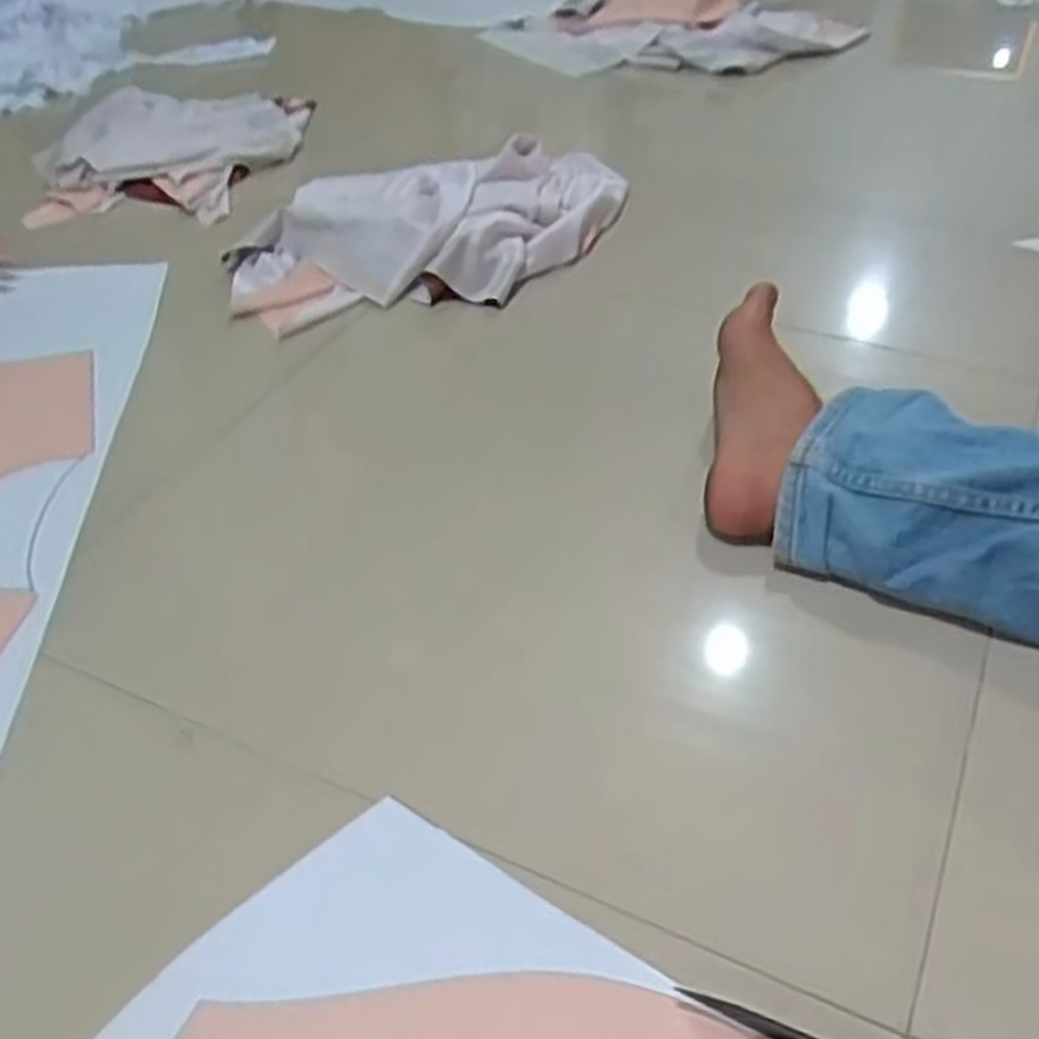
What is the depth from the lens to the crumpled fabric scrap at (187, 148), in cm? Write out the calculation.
Opposite edges: (34, 156), (296, 152)
Actual size across the line of sight ~ 32.4 cm
Apparent size = sqrt((296 - 34)**2 + (156 - 152)**2) = 262 px
Focal length ~ 1020 px
Depth = focal length * actual size / apparent size = 1020 * 32.4 / 262 = 126.1 cm
